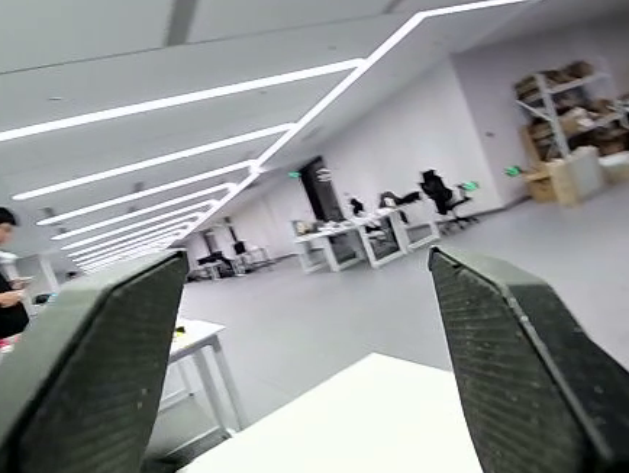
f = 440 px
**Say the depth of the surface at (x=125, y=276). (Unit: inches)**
3.0 in

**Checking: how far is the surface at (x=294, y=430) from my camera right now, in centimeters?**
75.0 cm

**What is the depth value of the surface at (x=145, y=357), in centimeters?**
8.2 cm

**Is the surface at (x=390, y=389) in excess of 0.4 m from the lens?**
yes

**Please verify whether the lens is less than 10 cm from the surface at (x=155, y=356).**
yes

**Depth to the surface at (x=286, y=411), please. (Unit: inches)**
32.8 in

